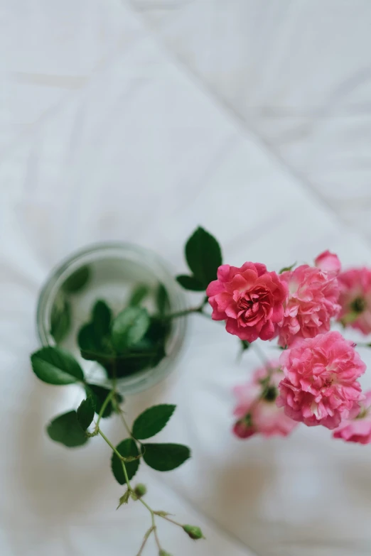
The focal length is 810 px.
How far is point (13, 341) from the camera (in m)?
0.495
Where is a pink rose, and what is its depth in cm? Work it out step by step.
Position in the image: (320, 379)
Edge pixels: (305, 423), (337, 332)
Size in the image = √((337 - 305)² + (423 - 332)²) = 96 px
True size ≈ 4.0 cm
Distance = focal length × true size / size in the image = 810 × 4.0 / 96 = 33.8 cm
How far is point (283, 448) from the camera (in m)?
0.489
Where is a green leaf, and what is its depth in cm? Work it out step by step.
Position in the image: (203, 256)
Edge pixels: (200, 228), (207, 286)
Size in the image = √((207 - 200)² + (286 - 228)²) = 58 px
True size ≈ 2.8 cm
Distance = focal length × true size / size in the image = 810 × 2.8 / 58 = 39.1 cm
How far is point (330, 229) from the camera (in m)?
0.511
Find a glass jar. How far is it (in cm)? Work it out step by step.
Position in the image: (116, 294)
Edge pixels: (62, 263), (177, 356)
Size in the image = √((177 - 62)² + (356 - 263)²) = 148 px
True size ≈ 8.6 cm
Distance = focal length × true size / size in the image = 810 × 8.6 / 148 = 47.1 cm
